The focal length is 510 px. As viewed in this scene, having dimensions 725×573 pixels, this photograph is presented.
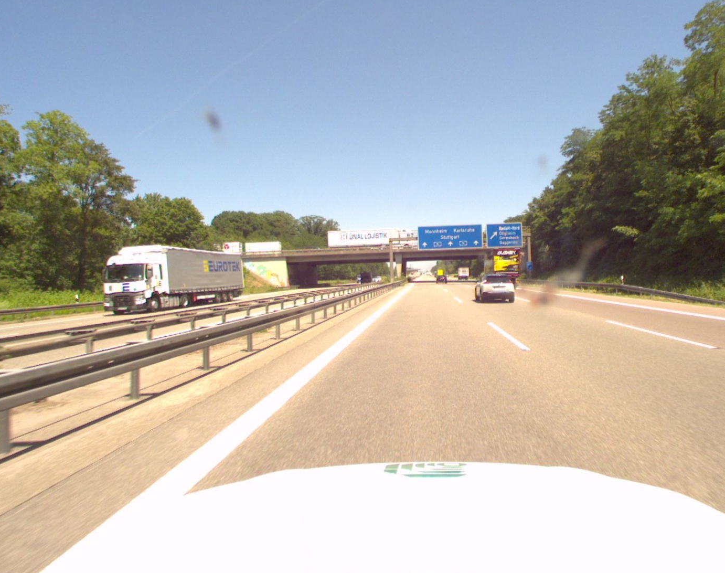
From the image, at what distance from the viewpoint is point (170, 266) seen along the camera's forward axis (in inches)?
1342

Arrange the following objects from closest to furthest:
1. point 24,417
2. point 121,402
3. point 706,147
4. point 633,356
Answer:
point 24,417
point 121,402
point 633,356
point 706,147

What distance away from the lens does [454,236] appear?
73462mm

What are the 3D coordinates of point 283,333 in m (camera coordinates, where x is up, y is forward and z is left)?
(-1.23, 13.95, 2.01)

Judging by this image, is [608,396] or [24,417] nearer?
[608,396]

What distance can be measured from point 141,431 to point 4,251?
2415 inches

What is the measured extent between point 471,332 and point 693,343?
16.5 ft

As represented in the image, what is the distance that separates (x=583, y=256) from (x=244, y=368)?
175ft

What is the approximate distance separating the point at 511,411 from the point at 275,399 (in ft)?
9.39

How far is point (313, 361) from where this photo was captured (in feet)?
30.5

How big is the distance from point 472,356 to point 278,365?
3433 millimetres

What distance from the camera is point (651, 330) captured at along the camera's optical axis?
40.5 feet

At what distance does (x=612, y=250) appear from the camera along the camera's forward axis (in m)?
46.4

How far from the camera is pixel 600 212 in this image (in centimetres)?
4647

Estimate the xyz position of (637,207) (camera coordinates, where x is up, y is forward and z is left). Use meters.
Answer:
(6.48, 39.89, -23.03)

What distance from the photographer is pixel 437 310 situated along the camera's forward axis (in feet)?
70.7

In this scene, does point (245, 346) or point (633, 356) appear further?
point (245, 346)

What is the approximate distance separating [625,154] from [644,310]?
3738 centimetres

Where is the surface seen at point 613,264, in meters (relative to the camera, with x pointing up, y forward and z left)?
(2.14, 46.97, -24.58)

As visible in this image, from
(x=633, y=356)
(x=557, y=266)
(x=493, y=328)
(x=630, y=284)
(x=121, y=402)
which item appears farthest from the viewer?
(x=557, y=266)

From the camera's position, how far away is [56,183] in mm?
48724

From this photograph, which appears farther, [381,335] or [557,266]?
[557,266]

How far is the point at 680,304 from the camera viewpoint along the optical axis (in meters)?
22.1
